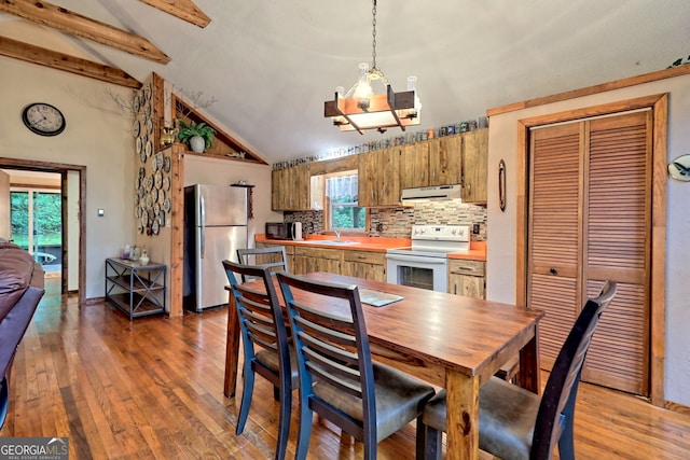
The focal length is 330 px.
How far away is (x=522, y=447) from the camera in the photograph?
1.12 metres

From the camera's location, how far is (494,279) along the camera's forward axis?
2.82 metres

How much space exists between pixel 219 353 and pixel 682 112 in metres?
3.79

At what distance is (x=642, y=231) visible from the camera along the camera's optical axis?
7.18 ft

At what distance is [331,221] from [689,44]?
4176 millimetres

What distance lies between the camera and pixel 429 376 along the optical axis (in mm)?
1196

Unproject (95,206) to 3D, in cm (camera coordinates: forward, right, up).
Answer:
(485, -366, 35)

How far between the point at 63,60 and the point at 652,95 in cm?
652

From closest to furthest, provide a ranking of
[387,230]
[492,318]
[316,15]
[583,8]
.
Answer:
[492,318] < [583,8] < [316,15] < [387,230]

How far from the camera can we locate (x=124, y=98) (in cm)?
509

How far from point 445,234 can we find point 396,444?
2.30 m

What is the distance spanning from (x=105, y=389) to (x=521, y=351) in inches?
107

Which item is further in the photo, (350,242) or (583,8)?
(350,242)

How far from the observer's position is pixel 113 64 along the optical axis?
480cm

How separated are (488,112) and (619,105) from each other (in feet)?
2.82

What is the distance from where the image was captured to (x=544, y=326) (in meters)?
2.60

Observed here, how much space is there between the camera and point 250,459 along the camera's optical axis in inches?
64.9

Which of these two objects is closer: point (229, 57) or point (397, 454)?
point (397, 454)

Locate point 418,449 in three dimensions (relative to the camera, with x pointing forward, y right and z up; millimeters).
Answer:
(1424, 318, -946)

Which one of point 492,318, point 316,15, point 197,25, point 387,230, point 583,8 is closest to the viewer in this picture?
point 492,318

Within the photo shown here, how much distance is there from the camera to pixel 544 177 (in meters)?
2.56

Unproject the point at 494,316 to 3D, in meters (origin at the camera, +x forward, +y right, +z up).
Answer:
(1.57, 0.71, -0.41)
